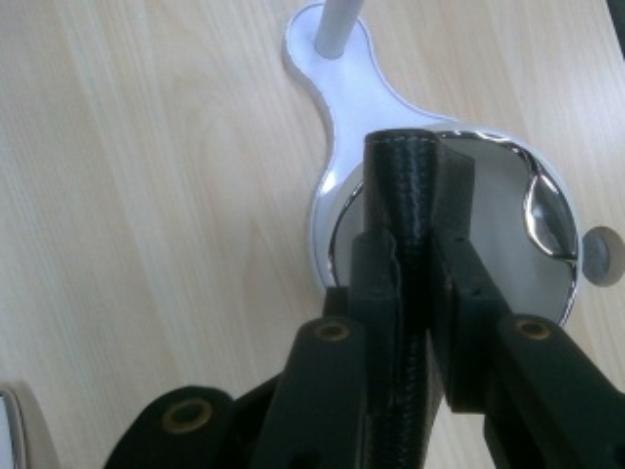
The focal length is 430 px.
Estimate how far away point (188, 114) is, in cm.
26.6
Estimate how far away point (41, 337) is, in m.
0.237
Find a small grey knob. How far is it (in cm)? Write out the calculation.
Pixel: (602, 256)
Opposite edges: (604, 227), (604, 286)
Size in pixels = 286 - 227 = 59 px
Actual size ≈ 4.8 cm
Distance from the camera = focal length * actual size / size in pixels = 430 * 4.8 / 59 = 35.0 cm
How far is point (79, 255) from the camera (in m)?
0.245
